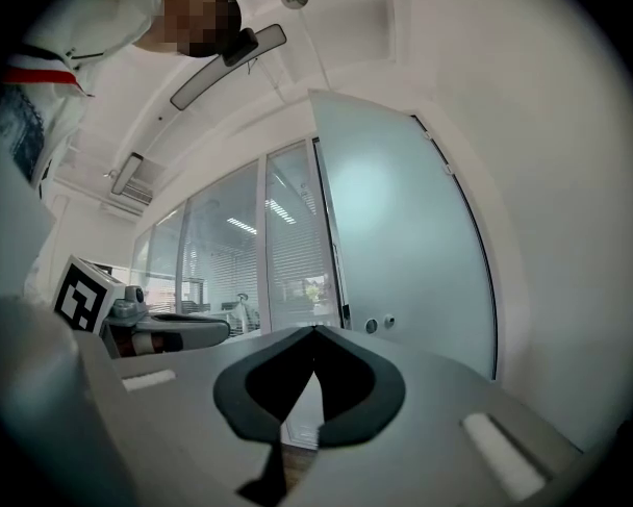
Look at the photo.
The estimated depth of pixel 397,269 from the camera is 0.476 meters.
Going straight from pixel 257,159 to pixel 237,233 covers 0.682 meters.
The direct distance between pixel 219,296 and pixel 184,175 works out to 1.871 meters.
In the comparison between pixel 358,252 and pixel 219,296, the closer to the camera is pixel 358,252.
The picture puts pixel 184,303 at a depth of 1.175 meters.
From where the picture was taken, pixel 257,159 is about 1.200 meters away.
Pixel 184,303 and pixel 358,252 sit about 1.597 meters from each other.
